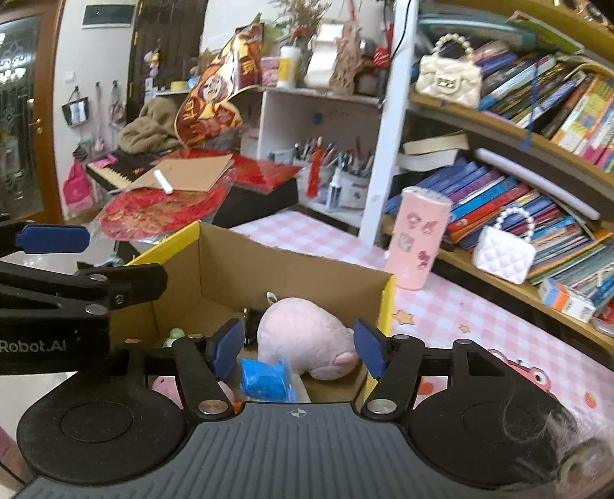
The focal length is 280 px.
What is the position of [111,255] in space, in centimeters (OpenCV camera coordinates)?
(-86.3, 0.1, 113.8)

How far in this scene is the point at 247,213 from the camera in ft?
2.11

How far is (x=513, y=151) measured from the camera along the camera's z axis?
436 mm

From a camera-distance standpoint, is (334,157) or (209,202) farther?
(334,157)

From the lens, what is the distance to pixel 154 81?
5.053ft

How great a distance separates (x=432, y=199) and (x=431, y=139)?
206 mm

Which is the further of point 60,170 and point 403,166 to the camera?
point 60,170

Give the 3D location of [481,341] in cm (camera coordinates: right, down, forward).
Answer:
(29.0, 13.5, 36.8)

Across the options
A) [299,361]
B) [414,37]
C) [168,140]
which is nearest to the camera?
[299,361]

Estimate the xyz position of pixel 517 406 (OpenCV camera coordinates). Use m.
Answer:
(0.053, 0.036, 0.046)

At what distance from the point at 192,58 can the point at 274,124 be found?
92.6cm

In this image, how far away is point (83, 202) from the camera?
1842 mm

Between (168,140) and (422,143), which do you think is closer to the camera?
(422,143)

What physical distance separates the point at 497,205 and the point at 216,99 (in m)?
0.79

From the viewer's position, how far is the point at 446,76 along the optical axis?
397 millimetres

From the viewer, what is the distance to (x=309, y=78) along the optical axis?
1.613 ft

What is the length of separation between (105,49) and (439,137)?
8.407 feet

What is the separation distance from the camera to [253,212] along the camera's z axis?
2.169 ft

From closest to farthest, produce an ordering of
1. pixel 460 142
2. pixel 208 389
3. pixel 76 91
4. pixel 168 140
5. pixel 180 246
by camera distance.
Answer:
pixel 208 389 → pixel 180 246 → pixel 460 142 → pixel 168 140 → pixel 76 91

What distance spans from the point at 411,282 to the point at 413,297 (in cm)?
2.5

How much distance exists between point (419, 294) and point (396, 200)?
235 millimetres

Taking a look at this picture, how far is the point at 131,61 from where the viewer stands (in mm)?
1701

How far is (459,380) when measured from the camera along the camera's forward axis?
6.2 centimetres
